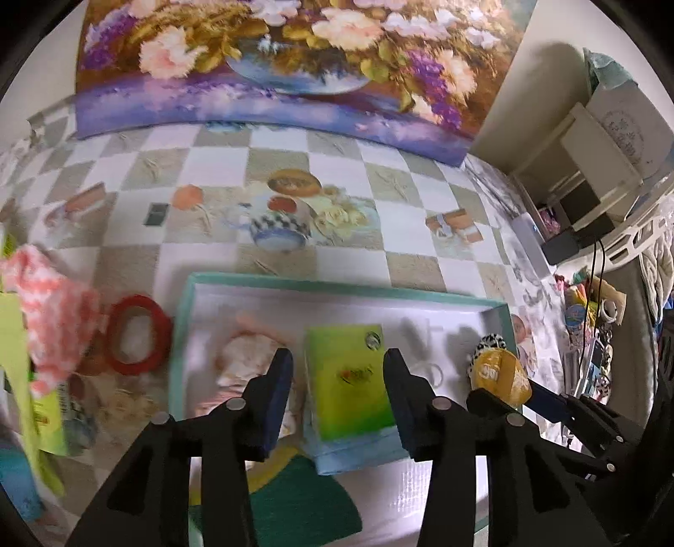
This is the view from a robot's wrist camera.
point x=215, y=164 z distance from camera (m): 0.218
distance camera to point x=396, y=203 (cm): 26.9
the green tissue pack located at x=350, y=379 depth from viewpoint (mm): 133
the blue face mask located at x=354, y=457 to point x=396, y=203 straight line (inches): 9.7
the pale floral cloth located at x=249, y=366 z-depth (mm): 142
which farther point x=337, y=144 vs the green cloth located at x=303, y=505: point x=337, y=144
